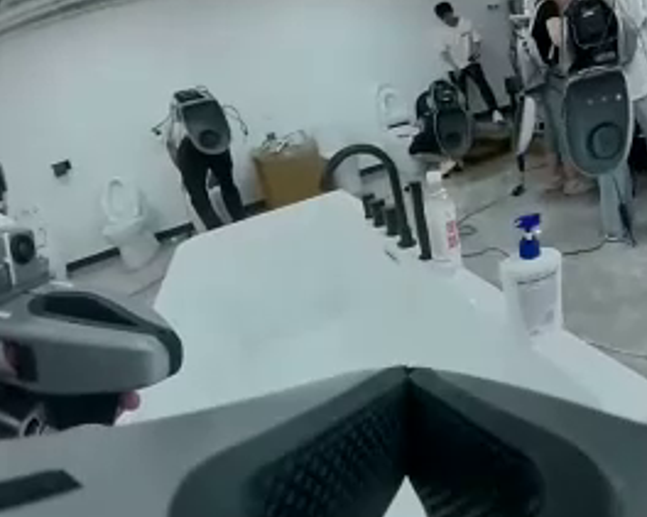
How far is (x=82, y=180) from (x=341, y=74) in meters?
2.902

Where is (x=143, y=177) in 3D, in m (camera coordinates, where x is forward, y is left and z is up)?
(3.677, 1.838, 0.752)

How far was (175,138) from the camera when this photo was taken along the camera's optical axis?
301.2 cm

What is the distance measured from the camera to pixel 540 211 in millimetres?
2099

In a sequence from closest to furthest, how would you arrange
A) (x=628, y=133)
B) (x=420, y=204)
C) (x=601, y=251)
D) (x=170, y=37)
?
(x=420, y=204), (x=628, y=133), (x=601, y=251), (x=170, y=37)

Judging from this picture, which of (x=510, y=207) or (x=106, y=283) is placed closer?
(x=510, y=207)

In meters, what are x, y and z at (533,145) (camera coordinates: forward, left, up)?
(3.146, -2.045, 1.082)

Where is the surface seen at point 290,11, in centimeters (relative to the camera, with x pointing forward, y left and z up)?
(340.0, 45.5, 252.8)

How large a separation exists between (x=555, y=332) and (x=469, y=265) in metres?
1.425

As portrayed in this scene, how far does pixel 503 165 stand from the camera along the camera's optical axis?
3.063 m

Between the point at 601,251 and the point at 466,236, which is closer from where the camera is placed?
the point at 601,251

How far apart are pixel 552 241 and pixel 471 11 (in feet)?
12.027

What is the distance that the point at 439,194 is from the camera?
71.2 centimetres

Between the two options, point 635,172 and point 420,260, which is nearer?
point 420,260

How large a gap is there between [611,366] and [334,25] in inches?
161.12

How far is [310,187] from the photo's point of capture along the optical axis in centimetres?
338.2

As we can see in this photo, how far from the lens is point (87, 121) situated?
3.398m

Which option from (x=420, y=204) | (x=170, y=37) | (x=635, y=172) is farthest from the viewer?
(x=170, y=37)

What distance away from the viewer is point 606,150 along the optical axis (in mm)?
1204

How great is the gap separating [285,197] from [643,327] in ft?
9.595

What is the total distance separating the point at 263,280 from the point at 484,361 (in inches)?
32.32

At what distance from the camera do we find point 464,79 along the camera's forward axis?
3.742m

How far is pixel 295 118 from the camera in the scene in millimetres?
3773
